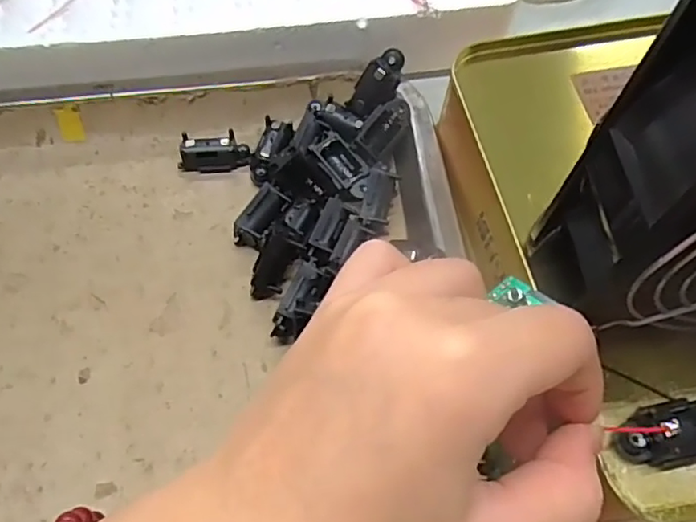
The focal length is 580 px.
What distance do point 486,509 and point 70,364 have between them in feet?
0.599

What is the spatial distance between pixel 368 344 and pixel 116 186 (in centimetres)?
19.7

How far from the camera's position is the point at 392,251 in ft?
0.594

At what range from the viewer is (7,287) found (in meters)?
0.259

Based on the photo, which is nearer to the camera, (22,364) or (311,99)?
(22,364)

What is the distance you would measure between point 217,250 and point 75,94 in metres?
0.115

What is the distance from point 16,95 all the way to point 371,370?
0.839ft

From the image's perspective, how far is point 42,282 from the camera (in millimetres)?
260

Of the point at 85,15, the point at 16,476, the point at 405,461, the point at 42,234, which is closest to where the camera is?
the point at 405,461

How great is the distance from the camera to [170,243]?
271 mm

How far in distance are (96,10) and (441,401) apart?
28.4 cm

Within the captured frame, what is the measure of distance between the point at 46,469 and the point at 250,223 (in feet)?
0.428

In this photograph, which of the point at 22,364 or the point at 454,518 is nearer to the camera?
the point at 454,518

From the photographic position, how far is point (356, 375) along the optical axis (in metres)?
0.137

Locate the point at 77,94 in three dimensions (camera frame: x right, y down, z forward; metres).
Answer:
(-0.139, -0.086, 0.290)

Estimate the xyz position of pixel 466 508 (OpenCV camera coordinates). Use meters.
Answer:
(0.027, 0.057, 0.137)

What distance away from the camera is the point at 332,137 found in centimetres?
28.0

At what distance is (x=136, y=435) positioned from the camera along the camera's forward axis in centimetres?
23.0

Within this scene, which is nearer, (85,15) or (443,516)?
(443,516)

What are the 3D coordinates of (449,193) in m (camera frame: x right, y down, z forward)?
(0.046, -0.030, 0.269)

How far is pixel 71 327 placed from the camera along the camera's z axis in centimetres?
25.0

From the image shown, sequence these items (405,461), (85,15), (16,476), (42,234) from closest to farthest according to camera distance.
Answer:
(405,461) → (16,476) → (42,234) → (85,15)

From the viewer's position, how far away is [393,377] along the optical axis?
0.432 ft
